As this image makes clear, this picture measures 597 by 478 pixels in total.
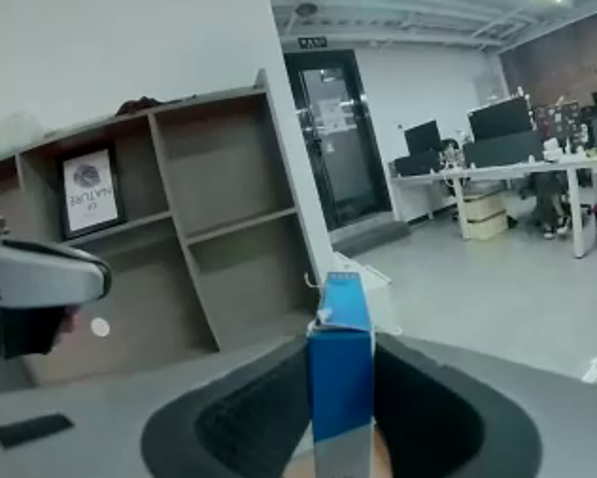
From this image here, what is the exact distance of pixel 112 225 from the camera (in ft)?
1.993

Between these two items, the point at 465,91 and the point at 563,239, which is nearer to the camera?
the point at 563,239

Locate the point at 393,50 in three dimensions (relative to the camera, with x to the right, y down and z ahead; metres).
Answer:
(1.323, -2.720, 3.404)

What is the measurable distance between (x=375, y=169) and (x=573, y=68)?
3.543 meters

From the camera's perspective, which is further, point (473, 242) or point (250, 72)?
point (473, 242)

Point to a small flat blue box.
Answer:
(339, 433)

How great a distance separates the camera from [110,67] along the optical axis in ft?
1.997

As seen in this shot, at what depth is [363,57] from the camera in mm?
3345

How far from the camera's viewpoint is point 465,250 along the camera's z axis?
246.8 cm

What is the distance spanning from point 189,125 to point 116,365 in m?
0.648

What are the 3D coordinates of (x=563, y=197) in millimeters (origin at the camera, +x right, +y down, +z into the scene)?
(2456, -317, 1964)

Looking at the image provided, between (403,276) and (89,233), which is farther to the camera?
(403,276)

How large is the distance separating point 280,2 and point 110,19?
7.189ft

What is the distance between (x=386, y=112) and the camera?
3522 millimetres

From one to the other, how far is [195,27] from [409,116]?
3.679m

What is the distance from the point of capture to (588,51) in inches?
88.70

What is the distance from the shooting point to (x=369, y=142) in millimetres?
3564

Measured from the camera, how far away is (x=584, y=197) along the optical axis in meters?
2.428
